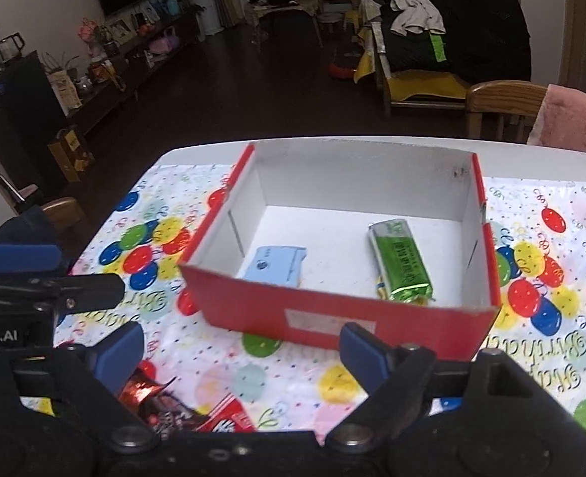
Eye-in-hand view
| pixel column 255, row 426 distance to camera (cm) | 31.7 |
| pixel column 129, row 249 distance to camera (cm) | 51.0 |
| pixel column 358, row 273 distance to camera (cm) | 42.7 |
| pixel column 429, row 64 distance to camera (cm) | 166.6 |
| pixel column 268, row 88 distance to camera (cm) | 259.4 |
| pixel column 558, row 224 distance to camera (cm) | 42.6 |
